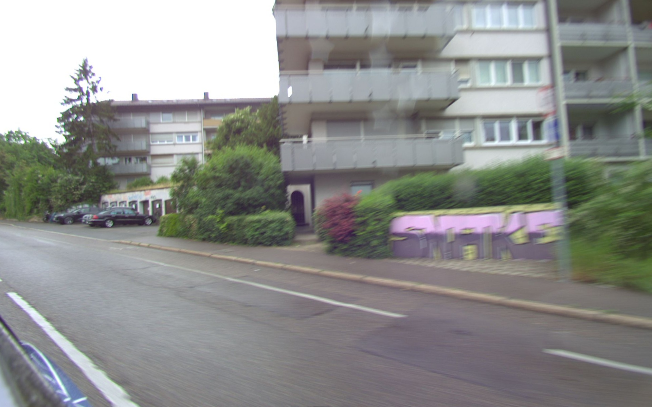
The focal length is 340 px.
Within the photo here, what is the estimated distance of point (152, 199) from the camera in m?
29.8

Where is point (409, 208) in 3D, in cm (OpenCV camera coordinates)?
(260, 17, 1000)

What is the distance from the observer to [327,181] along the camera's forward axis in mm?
15577

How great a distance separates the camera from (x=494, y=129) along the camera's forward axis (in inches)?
802

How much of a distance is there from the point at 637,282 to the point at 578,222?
4.83ft

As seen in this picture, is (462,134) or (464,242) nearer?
(464,242)

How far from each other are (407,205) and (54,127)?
44128 mm

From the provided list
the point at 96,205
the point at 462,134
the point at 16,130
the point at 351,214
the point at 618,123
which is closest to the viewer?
the point at 351,214

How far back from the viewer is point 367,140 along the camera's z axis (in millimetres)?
15901

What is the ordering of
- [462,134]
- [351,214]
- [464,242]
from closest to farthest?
[464,242] → [351,214] → [462,134]

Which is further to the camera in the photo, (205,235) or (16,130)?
(16,130)

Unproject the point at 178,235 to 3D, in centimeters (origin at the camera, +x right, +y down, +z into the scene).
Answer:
(-659, 149, 1569)

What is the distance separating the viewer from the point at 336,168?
14.2 metres

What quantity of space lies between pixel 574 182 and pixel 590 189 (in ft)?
1.14

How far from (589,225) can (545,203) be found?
3.21ft

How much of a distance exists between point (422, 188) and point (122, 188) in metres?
44.4

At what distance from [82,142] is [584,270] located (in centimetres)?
4570

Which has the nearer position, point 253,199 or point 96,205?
point 253,199

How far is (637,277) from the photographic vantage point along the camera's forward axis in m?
5.63

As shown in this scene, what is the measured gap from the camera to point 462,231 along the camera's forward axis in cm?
845

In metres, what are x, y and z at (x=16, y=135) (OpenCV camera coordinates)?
(-53.74, -11.43, 59.81)

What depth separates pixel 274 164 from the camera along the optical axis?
14.8 metres

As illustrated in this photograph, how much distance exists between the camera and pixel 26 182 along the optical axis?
3893 cm
